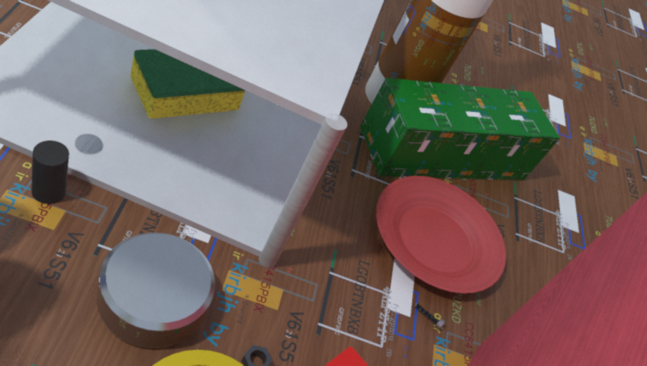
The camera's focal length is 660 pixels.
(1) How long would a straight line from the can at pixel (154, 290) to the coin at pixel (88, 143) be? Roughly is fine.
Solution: 17cm
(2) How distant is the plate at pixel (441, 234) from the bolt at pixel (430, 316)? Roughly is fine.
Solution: 10cm
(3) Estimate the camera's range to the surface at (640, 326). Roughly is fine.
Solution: 28cm
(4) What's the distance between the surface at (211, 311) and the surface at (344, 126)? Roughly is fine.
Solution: 19cm
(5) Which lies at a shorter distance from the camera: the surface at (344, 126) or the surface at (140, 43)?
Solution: the surface at (344, 126)
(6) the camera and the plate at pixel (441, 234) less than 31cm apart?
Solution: no
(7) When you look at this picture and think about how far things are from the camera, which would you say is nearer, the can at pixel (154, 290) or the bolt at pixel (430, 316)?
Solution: the can
